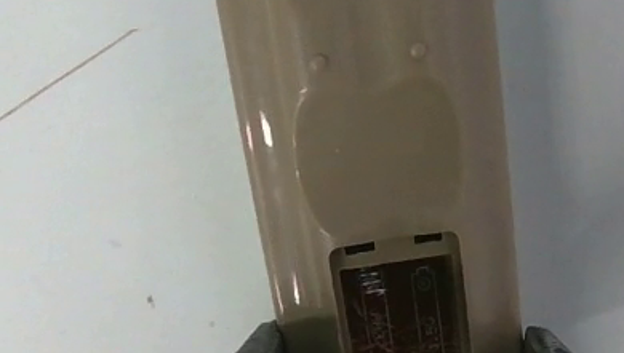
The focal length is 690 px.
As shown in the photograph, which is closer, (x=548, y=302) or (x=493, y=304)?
(x=493, y=304)

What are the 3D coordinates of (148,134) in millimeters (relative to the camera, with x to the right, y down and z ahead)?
(-33, -8, 150)

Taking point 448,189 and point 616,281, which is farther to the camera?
point 616,281

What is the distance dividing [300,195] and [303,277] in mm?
15

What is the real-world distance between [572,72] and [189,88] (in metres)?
0.079

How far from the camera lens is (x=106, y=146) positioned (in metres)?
0.151

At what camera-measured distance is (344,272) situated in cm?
12.3

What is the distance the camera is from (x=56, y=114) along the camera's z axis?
151 mm

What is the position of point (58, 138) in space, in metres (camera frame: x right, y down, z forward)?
(-0.051, -0.007, 0.152)

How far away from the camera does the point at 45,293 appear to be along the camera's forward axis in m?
0.157

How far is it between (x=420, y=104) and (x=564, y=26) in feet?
0.138

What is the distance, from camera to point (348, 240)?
0.402 ft

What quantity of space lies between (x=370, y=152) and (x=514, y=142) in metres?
0.040

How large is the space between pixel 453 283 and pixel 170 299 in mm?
66

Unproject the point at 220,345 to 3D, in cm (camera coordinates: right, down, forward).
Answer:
(-2.0, 3.8, 15.6)

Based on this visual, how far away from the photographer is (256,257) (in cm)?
15.2

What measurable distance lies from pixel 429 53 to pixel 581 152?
0.047m

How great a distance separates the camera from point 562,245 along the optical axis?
0.146 meters

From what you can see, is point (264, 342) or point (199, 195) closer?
point (264, 342)

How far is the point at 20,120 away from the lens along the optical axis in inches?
5.98

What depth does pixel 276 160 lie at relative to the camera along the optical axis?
123 millimetres
